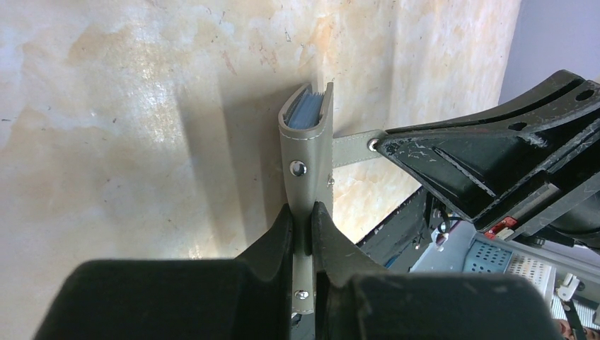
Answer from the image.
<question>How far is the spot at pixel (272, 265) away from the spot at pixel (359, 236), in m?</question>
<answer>0.217</answer>
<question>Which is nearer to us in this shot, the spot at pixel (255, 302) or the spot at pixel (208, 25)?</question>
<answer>spot at pixel (255, 302)</answer>
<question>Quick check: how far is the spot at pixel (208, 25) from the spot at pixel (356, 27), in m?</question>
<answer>0.109</answer>
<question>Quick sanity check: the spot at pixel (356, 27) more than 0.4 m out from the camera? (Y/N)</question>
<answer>N.</answer>
